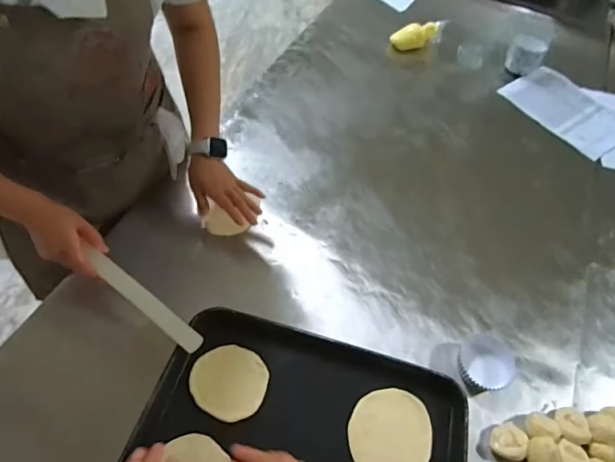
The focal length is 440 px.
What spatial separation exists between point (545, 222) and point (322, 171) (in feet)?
1.52

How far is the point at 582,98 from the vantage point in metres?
1.09

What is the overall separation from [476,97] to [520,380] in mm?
700

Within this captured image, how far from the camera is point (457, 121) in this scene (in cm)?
104.2

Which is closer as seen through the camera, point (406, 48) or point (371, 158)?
point (371, 158)

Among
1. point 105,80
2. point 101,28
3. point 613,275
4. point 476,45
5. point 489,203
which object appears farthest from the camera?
point 476,45

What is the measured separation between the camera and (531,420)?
0.62m

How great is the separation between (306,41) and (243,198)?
0.61 meters

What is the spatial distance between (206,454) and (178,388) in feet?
0.29

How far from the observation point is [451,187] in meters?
0.94

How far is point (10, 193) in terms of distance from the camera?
1.960 feet

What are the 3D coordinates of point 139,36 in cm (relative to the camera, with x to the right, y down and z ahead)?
(-22.2, -25.8, 60.1)

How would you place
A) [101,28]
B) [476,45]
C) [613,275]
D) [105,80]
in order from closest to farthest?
1. [101,28]
2. [105,80]
3. [613,275]
4. [476,45]

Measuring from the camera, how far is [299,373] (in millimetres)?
607

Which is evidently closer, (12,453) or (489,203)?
(12,453)

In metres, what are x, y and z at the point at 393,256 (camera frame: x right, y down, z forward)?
(0.154, 0.045, 0.782)

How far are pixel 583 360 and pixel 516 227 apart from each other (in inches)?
11.02

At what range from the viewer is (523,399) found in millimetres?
663

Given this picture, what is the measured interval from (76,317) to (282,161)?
45.7cm

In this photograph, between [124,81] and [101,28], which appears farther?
[124,81]

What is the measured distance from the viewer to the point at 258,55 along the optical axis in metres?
2.23

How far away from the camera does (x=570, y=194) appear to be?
91.4 centimetres

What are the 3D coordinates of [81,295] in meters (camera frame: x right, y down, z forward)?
(-0.361, 0.104, 0.720)
